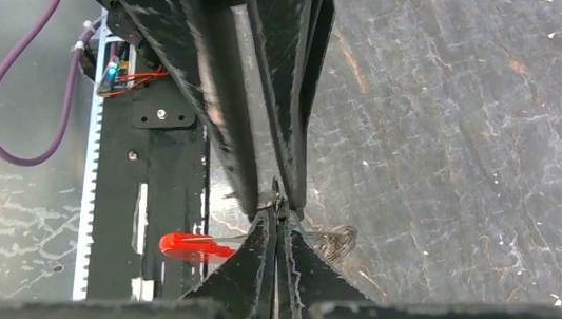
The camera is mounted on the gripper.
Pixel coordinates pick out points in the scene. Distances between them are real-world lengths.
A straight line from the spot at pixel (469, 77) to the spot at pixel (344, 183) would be 181mm long.
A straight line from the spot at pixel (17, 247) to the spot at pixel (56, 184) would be 72mm long.
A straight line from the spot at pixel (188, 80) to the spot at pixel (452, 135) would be 399mm long.
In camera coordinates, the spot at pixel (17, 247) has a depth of 454mm.
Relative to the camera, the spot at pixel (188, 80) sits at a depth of 129mm.
